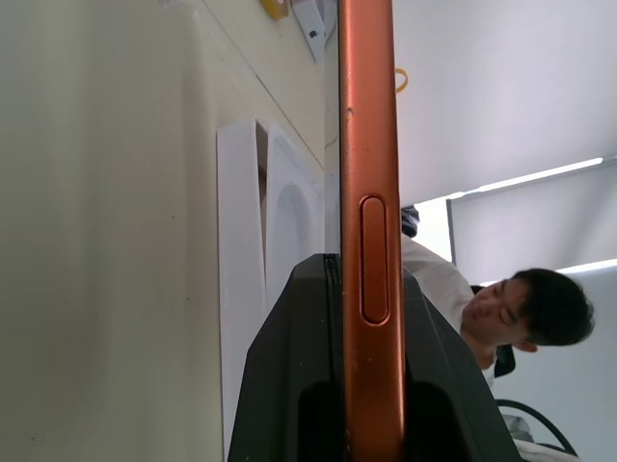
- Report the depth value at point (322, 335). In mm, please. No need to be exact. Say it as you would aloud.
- sixty-six millimetres
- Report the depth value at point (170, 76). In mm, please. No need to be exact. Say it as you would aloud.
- one hundred sixty-six millimetres
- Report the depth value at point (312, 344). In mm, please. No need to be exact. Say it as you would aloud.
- sixty-four millimetres
